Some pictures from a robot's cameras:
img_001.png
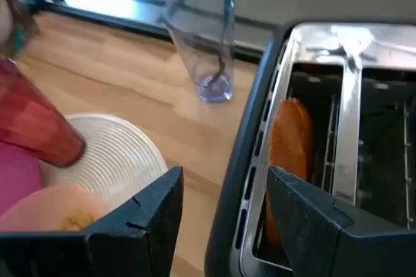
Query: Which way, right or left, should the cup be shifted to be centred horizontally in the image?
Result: Right.
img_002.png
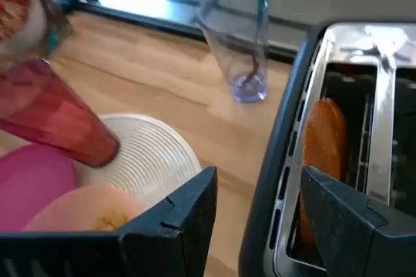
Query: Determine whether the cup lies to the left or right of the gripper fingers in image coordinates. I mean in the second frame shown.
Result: Left.
